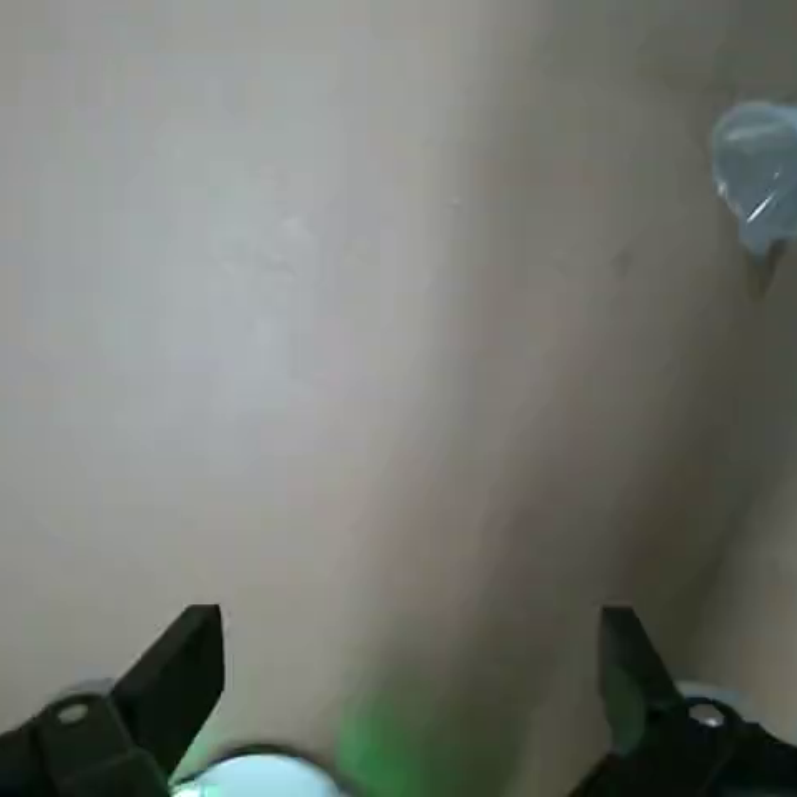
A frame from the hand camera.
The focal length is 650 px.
**Question:** From where the fingers are now, what move reaches the funnel? Give all three directions. A rough figure will do. Write numbers in words.
**Answer:** right: twenty-two centimetres, then up: nineteen centimetres, then forward: thirty-one centimetres

